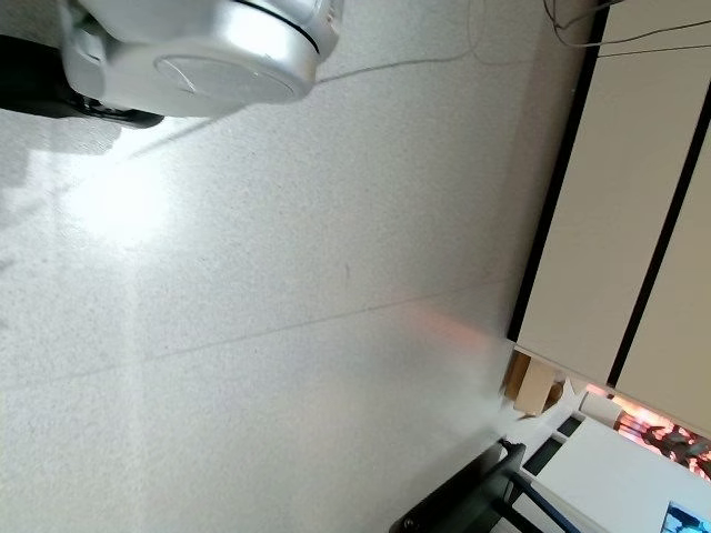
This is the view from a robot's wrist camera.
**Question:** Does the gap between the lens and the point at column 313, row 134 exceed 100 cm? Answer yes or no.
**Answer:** no

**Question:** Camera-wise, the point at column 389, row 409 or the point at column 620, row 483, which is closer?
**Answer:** the point at column 389, row 409

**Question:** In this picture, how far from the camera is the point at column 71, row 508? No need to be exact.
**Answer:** 41 cm

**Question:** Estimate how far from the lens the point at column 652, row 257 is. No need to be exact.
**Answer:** 83 cm

